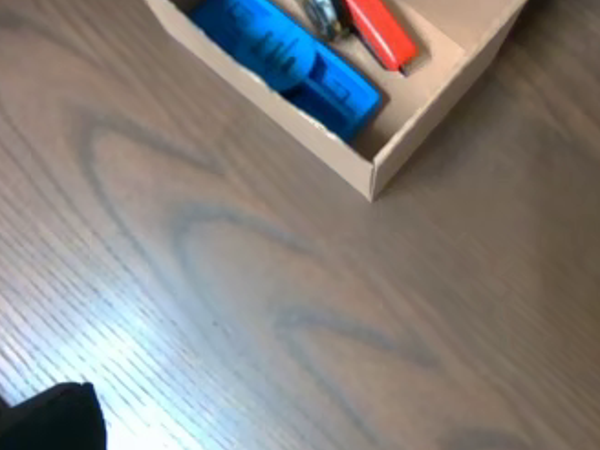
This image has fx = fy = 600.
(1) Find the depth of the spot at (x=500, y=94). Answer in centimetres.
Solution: 40.8
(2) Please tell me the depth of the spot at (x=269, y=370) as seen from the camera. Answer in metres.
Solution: 0.397
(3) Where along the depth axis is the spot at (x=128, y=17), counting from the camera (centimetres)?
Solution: 44.1
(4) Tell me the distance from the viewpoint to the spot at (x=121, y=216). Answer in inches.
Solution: 16.6
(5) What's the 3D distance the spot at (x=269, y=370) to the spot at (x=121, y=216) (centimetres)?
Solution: 14.4
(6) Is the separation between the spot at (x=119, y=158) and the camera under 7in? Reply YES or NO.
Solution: NO.
